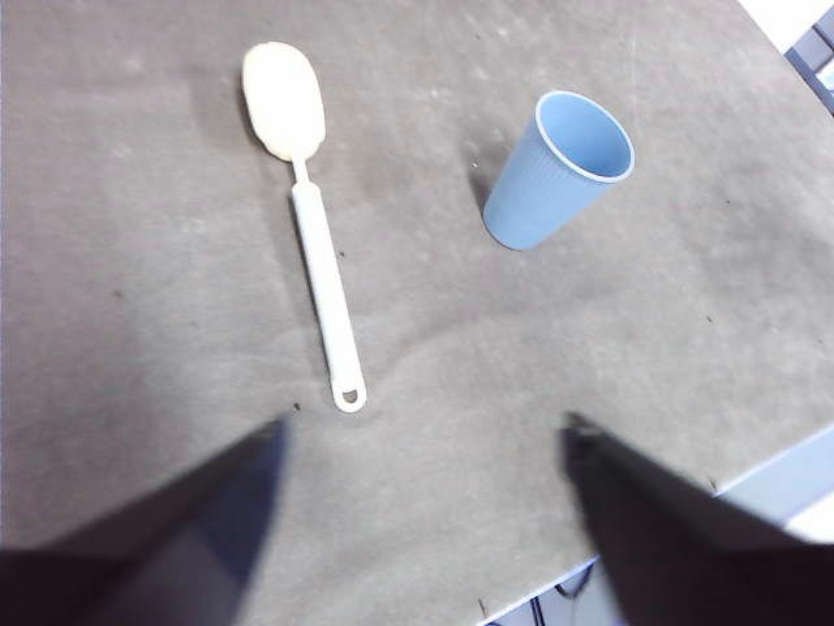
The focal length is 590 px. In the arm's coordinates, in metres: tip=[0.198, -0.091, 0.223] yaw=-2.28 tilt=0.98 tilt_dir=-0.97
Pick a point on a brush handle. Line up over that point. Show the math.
Brush handle: pixel (322, 268)
Where the gripper would land: (275, 583)
Offset right in the image ≈ 0.000 m
Offset up in the image ≈ 0.186 m
Image right, in the arm's axes = (cos(yaw), sin(yaw)) = (cos(-2.28), sin(-2.28)) = (-0.651, -0.759)
Image up, in the arm's axes = (-sin(yaw), cos(yaw)) = (0.759, -0.651)
Move = offset right × image right + offset up × image up = 0.000 × (-0.651, -0.759) + 0.186 × (0.759, -0.651) = (0.141, -0.121) m
New position = tip + move = (0.198, -0.091) + (0.141, -0.121) = (0.339, -0.212) m
Distance to move = √(0.141² + (-0.121)²) = 0.186 m
Lined up to begin with (within 0.02 m)? 0.186 ≥ 0.02, so no
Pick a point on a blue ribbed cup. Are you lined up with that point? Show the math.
Blue ribbed cup: pixel (551, 189)
Where the gripper would land: (275, 583)
Offset right in the image ≈ 0.145 m
Offset up in the image ≈ 0.251 m
Image right, in the arm's axes = (cos(yaw), sin(yaw)) = (cos(-2.28), sin(-2.28)) = (-0.651, -0.759)
Image up, in the arm's axes = (-sin(yaw), cos(yaw)) = (0.759, -0.651)
Move = offset right × image right + offset up × image up = 0.145 × (-0.651, -0.759) + 0.251 × (0.759, -0.651) = (0.096, -0.273) m
New position = tip + move = (0.198, -0.091) + (0.096, -0.273) = (0.294, -0.364) m
Distance to move = √(0.096² + (-0.273)²) = 0.289 m
Lined up (within 0.02 m)? 0.289 ≥ 0.02, so no
